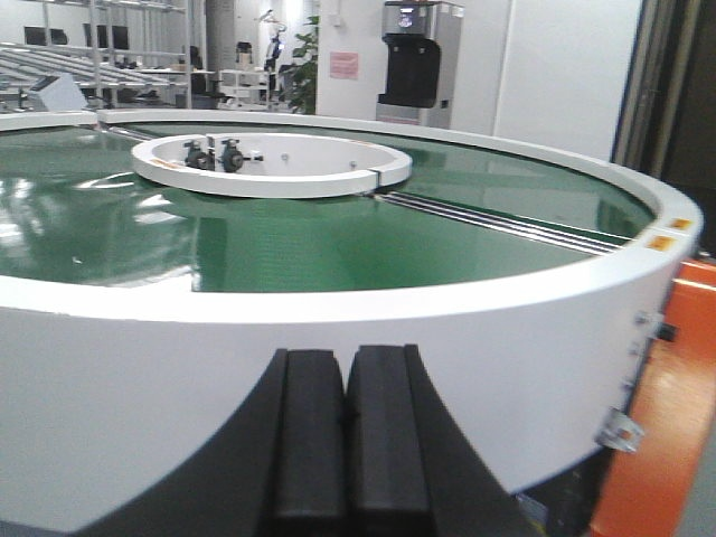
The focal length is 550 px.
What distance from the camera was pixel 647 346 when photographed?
2.246 ft

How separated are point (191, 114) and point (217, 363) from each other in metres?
1.55

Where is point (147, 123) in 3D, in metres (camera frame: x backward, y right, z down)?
(-1.759, -0.643, -0.380)

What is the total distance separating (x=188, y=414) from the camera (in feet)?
1.50

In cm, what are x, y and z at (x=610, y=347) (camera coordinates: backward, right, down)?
(-61.3, 28.8, 11.6)

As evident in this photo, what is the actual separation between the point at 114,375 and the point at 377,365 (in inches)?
15.60

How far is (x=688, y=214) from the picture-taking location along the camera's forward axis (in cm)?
89.6

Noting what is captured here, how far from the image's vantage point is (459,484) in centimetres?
8.0

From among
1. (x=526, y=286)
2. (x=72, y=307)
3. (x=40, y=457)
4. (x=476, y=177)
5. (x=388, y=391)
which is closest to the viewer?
(x=388, y=391)

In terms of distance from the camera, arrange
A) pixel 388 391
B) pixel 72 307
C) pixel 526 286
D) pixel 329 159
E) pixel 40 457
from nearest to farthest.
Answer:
pixel 388 391 < pixel 72 307 < pixel 40 457 < pixel 526 286 < pixel 329 159

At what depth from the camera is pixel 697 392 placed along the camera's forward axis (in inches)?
25.51

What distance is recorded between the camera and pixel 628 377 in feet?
2.18

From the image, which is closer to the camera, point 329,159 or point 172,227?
point 172,227

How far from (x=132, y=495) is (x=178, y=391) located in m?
0.11

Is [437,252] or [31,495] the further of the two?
[437,252]

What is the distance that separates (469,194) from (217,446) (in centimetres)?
107.7

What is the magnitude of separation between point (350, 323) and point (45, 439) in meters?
0.28

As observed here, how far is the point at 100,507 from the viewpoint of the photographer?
0.49 m

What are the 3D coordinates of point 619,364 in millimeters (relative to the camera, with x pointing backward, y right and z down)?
(-640, 311, 140)

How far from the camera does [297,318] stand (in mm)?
451

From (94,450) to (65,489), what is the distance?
2.12 inches

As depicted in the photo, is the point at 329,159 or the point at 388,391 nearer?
the point at 388,391

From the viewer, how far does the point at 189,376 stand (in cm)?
44.8
